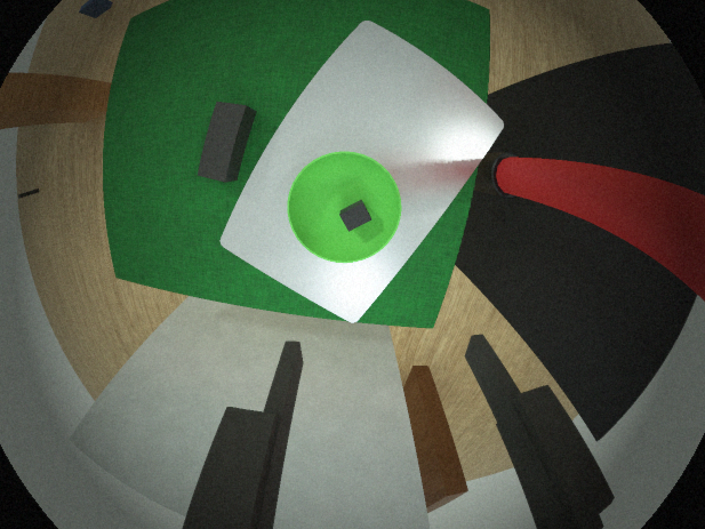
What's the distance from my viewpoint to the spot at (551, 365)? Tell me briefly. Roughly 15.7 inches.
Depth reading at the block at (354, 215)? Tell me briefly. I'd say 14.6 inches.
The spot at (449, 138) is it farther from camera than the spot at (191, 293)? Yes or no? no
